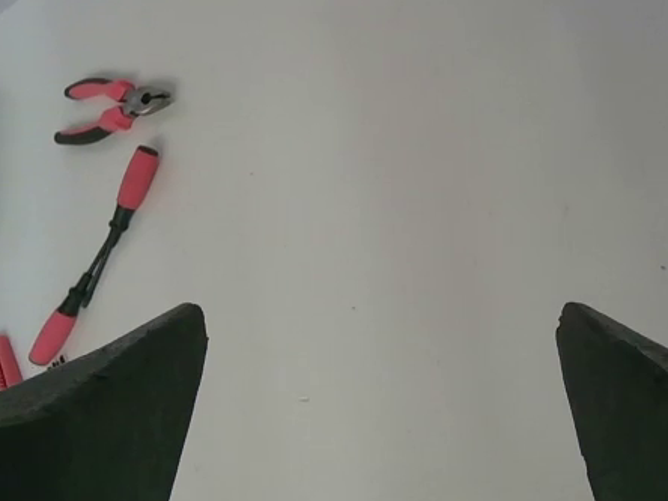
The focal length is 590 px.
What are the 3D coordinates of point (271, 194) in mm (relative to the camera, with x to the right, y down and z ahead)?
(-48, -43, 464)

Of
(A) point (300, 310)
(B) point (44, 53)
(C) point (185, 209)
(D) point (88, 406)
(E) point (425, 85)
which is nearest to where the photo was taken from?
(D) point (88, 406)

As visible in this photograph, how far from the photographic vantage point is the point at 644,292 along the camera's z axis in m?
0.309

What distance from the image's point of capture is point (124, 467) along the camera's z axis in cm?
10.6

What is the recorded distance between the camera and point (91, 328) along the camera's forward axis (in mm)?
560

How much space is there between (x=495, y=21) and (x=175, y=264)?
1.047 feet

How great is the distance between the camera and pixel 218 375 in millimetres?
469

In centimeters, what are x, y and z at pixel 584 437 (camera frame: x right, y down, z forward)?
(5.5, 4.1, 12.5)

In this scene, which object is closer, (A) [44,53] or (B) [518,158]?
(B) [518,158]

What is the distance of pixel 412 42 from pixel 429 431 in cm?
26.6

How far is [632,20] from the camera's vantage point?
0.331 m

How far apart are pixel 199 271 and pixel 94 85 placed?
0.757 ft

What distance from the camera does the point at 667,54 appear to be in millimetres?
318

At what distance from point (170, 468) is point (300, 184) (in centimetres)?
33.6

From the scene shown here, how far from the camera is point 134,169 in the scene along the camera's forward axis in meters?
0.527

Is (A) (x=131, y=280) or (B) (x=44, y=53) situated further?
(B) (x=44, y=53)

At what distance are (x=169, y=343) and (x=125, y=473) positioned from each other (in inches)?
1.12

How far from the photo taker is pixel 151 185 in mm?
542

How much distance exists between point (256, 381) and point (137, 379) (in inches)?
13.56

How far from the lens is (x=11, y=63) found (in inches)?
27.71

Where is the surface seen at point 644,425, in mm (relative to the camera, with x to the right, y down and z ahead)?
(53, 30, 96)

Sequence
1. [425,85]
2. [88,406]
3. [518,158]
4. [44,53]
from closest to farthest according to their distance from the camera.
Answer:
[88,406] → [518,158] → [425,85] → [44,53]

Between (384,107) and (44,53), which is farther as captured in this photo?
(44,53)
